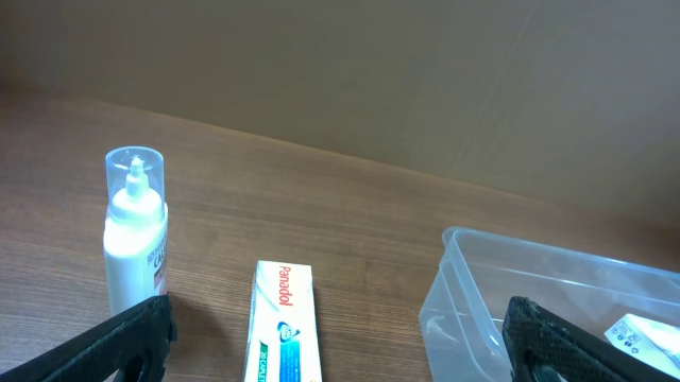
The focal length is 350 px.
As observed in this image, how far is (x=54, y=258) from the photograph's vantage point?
0.288 meters

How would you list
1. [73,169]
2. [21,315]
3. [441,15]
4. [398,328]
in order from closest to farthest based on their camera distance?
[21,315], [398,328], [73,169], [441,15]

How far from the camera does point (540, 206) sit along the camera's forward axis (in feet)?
2.152

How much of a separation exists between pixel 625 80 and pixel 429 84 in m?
0.321

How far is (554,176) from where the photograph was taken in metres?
0.652

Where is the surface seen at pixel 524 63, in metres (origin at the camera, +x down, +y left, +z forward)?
(-0.204, -0.290, 0.541)

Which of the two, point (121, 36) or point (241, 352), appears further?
point (121, 36)

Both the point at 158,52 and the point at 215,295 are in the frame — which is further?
the point at 158,52

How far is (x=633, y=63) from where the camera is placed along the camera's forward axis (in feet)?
1.780

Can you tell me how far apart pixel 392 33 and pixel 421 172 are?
249 mm

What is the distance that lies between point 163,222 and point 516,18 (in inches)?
21.56

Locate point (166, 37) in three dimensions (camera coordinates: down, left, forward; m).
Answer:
(-0.233, 0.263, 0.514)

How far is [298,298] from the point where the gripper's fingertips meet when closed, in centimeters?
19.9

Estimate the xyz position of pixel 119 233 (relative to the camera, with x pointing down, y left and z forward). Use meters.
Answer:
(0.024, 0.127, 0.197)

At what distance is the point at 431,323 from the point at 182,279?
8.80 inches

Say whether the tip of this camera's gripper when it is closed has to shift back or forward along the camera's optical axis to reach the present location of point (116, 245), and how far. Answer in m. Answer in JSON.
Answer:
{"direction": "forward", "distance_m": 0.100}

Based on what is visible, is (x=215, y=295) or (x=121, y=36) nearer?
(x=215, y=295)

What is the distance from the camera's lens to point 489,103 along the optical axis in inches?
22.63

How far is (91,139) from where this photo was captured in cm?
45.8

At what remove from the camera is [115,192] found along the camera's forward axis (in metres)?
0.198

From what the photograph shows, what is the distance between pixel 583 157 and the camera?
0.631 m

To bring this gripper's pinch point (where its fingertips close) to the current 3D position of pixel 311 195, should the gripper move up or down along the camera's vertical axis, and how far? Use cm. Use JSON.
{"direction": "up", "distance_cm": 2.9}

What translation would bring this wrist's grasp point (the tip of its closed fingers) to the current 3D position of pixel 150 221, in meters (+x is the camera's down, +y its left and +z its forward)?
(-0.016, 0.112, 0.108)

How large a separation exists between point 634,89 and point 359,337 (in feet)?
2.025

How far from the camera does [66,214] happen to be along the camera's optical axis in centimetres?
33.3

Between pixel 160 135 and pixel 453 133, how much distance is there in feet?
1.555

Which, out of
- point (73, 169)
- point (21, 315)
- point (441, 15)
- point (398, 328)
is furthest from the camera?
point (441, 15)
